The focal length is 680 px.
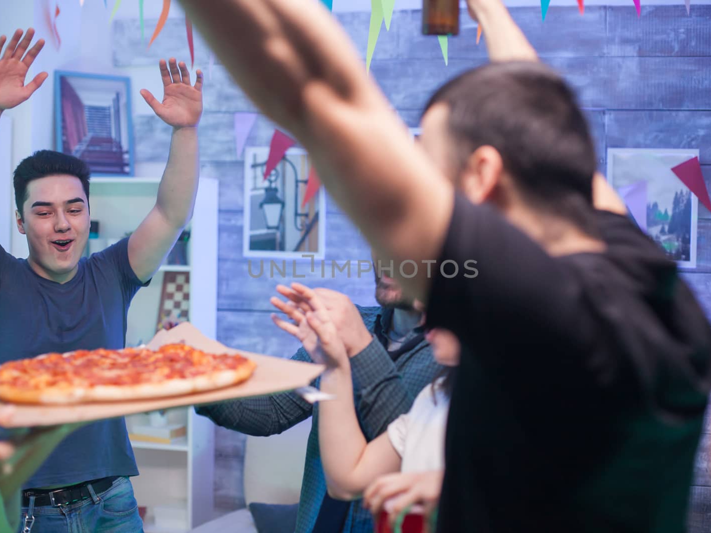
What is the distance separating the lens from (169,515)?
3.47 meters

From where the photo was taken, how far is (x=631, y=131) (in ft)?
10.3

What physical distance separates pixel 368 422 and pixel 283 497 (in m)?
2.10

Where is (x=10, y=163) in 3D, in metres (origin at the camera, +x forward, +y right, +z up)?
(3.17, -1.60, 0.48)

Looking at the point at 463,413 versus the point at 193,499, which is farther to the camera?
the point at 193,499

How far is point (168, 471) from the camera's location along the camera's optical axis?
11.7ft

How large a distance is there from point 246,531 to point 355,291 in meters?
1.20

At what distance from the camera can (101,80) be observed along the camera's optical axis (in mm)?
3480

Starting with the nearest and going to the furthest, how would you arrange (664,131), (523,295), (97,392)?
1. (523,295)
2. (97,392)
3. (664,131)

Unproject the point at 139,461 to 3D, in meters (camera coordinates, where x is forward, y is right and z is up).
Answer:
(3.63, -1.15, -1.04)

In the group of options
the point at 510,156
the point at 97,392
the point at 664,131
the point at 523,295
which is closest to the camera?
the point at 523,295

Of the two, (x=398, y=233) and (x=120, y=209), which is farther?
(x=120, y=209)

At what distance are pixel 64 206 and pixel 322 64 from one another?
1.78m

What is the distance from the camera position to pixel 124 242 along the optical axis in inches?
82.8

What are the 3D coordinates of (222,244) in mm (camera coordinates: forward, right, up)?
(3502, -684, 116)

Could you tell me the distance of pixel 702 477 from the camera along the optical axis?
10.2ft

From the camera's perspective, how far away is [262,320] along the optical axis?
11.4 feet

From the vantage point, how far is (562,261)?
20.7 inches

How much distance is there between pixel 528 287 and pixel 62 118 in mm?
3397

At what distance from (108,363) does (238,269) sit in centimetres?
207

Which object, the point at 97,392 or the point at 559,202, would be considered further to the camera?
the point at 97,392

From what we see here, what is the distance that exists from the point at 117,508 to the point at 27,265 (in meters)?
0.75

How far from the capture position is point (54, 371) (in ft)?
4.31
